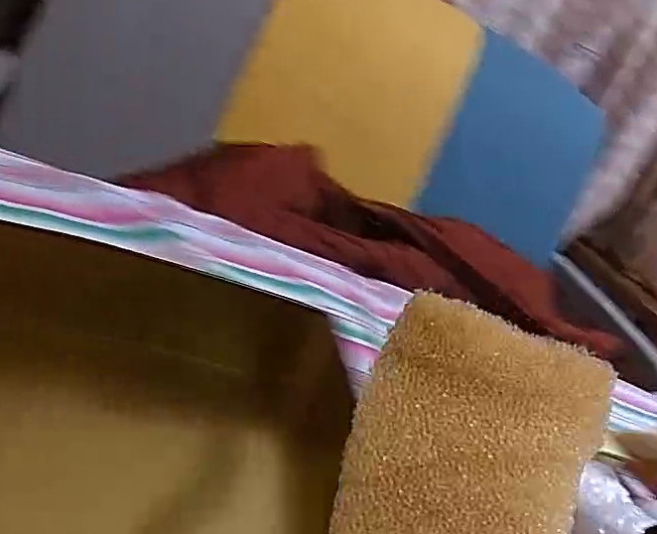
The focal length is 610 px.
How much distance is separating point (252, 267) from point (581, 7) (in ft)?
3.855

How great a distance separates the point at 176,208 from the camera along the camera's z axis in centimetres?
50.5

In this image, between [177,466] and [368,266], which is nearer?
[177,466]

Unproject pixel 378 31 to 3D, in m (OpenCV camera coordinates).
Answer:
(0.073, -0.423, 1.027)

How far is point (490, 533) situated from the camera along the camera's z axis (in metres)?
0.076

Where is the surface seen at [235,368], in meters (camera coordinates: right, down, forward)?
(-0.050, 0.053, 0.325)

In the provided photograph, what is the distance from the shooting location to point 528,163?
1.176 meters

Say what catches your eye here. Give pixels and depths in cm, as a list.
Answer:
- yellow sponge (464, 501): 7.9 cm

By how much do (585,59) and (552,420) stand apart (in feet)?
4.676

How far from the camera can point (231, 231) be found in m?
0.510

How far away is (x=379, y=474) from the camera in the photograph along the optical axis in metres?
0.083

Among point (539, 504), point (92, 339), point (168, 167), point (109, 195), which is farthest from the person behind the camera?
point (168, 167)

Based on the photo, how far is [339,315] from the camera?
451 millimetres

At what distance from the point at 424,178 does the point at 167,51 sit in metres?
0.510

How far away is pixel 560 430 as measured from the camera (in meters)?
0.082

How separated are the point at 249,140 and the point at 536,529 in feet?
3.223

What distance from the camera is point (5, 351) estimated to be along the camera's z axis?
0.879 ft

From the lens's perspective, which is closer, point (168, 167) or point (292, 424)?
point (292, 424)
